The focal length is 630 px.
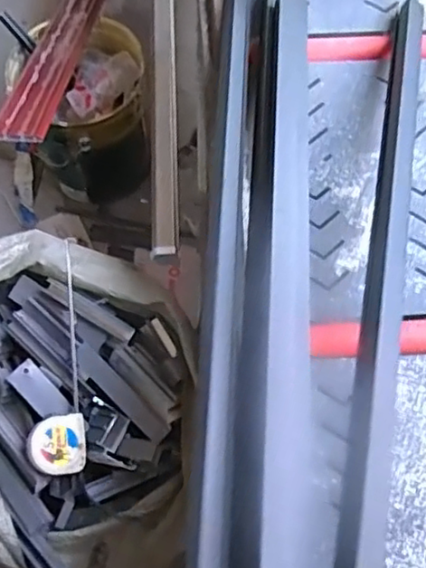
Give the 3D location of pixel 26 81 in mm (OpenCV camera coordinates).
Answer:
(-351, -378, 1207)

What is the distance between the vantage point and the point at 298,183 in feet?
2.315

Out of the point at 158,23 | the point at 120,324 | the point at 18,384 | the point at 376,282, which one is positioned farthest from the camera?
the point at 158,23

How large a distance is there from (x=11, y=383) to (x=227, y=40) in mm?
533

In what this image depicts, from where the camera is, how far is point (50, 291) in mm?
824

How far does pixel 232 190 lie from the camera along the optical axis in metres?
0.717

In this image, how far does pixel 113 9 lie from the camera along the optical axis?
1.868 meters

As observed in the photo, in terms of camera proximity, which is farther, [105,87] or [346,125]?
[105,87]

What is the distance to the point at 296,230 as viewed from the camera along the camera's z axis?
658mm

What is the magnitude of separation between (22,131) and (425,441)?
2.642 ft

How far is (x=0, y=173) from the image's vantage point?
5.342 feet

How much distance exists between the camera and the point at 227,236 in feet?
2.239

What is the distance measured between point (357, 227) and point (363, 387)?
11.43 inches

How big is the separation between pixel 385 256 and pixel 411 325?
0.491ft

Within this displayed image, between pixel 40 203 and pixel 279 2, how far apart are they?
3.064 feet

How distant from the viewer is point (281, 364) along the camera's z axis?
58.5 centimetres

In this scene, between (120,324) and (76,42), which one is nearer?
(120,324)

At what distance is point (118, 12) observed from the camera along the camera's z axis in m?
1.880

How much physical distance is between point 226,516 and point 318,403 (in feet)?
0.711

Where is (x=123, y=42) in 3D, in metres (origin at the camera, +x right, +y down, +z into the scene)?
(-0.205, -0.551, 1.474)

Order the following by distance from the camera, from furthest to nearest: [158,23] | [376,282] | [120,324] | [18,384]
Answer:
[158,23] → [120,324] → [18,384] → [376,282]

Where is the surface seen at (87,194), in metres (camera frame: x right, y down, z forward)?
(-0.321, -0.225, 1.617)

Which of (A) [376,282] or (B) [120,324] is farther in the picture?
(B) [120,324]
